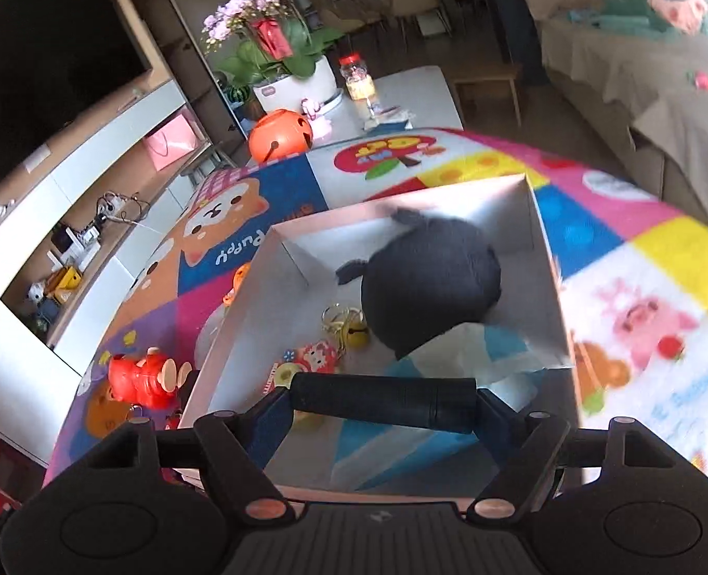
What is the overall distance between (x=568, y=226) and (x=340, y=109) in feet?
3.223

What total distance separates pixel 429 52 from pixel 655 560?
367.8 centimetres

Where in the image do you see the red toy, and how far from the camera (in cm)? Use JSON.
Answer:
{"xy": [142, 376], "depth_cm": 28.2}

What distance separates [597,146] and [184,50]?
2614 mm

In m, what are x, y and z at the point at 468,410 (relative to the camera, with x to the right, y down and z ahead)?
(0.034, 0.038, 0.110)

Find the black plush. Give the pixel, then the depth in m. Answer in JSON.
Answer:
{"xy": [433, 285], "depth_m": 0.207}

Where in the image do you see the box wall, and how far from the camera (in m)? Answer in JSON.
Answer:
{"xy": [230, 348], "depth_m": 0.235}

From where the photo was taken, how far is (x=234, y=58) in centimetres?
102.7

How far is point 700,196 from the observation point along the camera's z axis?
49.7cm

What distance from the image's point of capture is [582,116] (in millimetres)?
1316

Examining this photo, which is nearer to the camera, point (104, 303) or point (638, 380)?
point (638, 380)

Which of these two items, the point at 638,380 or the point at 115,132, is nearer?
the point at 638,380

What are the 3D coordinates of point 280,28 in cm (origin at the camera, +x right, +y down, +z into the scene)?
(-23.5, -78.7, 97.2)

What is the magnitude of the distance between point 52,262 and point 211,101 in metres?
1.610

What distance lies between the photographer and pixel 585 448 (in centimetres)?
7.1

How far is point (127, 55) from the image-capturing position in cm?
174.4

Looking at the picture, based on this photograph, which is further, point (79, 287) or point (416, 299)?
point (79, 287)

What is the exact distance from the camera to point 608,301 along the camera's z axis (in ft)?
0.668

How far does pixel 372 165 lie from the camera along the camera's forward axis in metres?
0.434

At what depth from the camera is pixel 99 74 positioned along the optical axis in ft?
5.178

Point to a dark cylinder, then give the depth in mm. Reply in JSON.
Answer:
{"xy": [383, 402], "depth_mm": 118}
